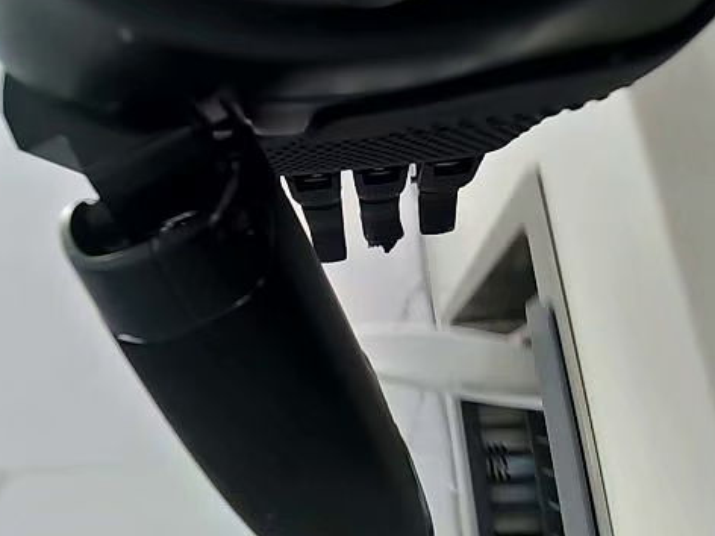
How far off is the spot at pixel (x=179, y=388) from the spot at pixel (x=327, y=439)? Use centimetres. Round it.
2 cm
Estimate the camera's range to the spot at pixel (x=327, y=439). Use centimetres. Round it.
6 cm
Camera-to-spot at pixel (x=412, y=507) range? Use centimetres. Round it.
8 cm
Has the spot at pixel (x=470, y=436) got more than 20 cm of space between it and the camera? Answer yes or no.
Yes
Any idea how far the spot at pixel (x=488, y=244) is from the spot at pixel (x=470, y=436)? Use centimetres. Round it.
27 cm
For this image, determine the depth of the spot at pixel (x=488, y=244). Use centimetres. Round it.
31 cm
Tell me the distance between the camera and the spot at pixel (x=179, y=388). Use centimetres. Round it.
6 cm
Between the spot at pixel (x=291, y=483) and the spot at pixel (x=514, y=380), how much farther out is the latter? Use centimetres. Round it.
23 cm
